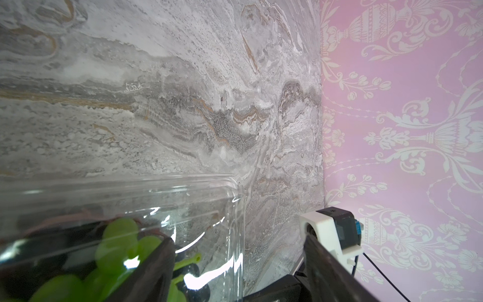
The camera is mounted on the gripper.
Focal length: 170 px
how far do the fingers have to go forward to get to the container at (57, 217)
In cm, please.
Answer: roughly 1.6 cm
Tell me if the container is further right than the fingers. Yes or no?
Answer: no
I'd like to know the vertical offset, gripper frame, from my fingers' line to the container. In cm, please.
Answer: up: 0.2 cm
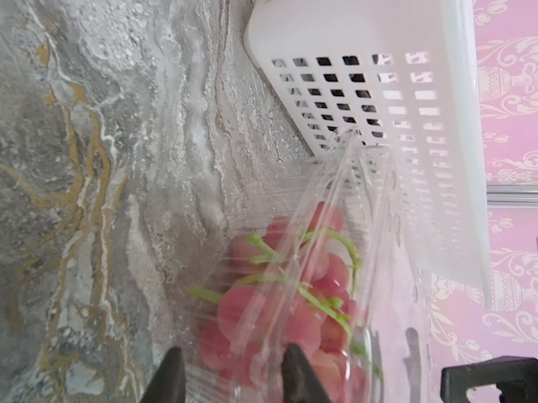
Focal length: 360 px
how far do the fingers have to go forward to get to the white basket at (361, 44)
In cm, please.
Answer: roughly 9.5 cm
Tell me if the white basket is further right than the fingers. Yes or no?
Answer: yes
I'd like to know the vertical offset, gripper frame, from my fingers' line to the white basket. In cm, please.
Answer: up: 6.0 cm
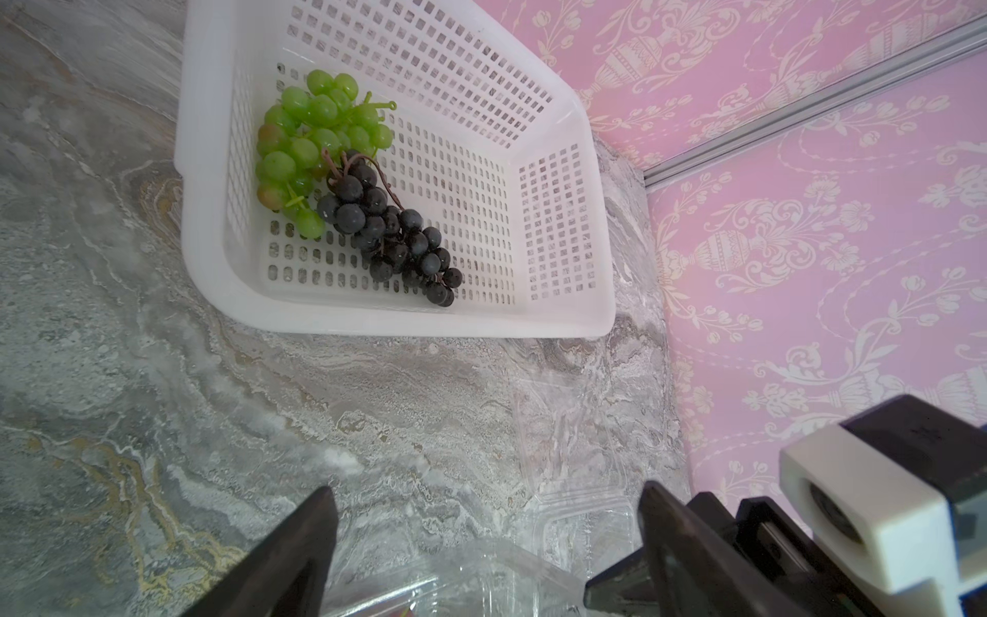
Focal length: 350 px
how far do the fingers have to go forward to get to the white basket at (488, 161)
In cm, please.
Answer: roughly 39.2 cm
I'd like to know the vertical offset, gripper frame, from my fingers' line to the white basket. In cm, please.
Answer: up: 4.1 cm
